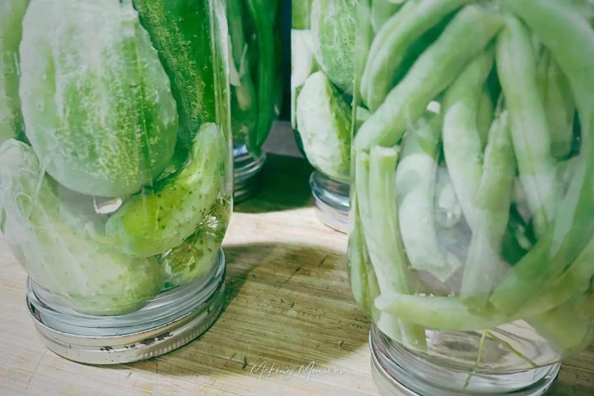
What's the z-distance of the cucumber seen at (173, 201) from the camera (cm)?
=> 32.6 cm.
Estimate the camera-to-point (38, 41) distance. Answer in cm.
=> 29.7 cm.
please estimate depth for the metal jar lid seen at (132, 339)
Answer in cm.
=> 33.9 cm.
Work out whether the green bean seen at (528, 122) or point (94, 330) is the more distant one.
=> Point (94, 330).
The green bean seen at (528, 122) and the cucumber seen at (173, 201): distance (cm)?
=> 15.0 cm.
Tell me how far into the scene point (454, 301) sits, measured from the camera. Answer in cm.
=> 28.2 cm.
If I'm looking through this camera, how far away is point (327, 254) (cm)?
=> 43.4 cm.
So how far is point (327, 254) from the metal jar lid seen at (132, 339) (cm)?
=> 13.5 cm.
